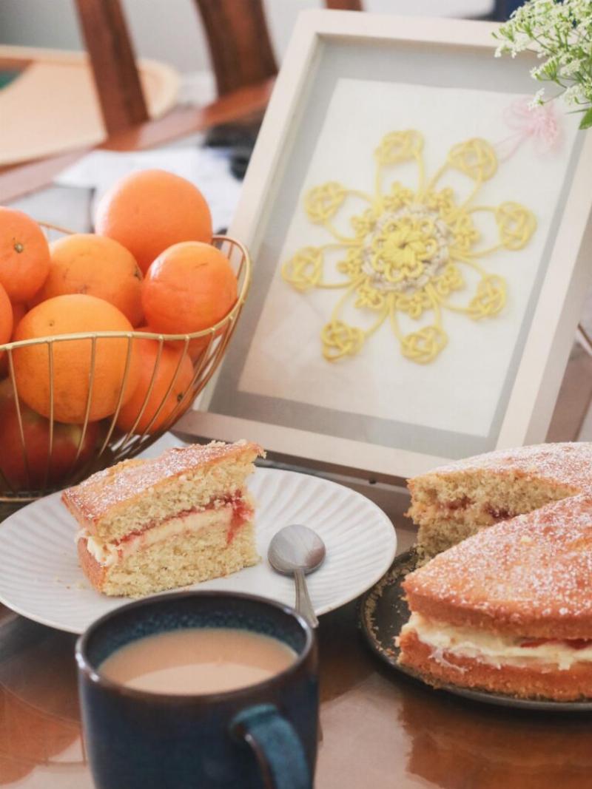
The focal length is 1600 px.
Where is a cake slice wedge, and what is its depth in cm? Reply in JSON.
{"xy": [166, 518], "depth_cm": 81.2}
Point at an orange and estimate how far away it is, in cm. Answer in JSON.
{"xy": [74, 358], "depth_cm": 84.7}
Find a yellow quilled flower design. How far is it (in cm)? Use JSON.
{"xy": [410, 250], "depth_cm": 96.6}
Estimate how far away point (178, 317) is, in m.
0.892
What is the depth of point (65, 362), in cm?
84.6
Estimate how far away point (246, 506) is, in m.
0.832
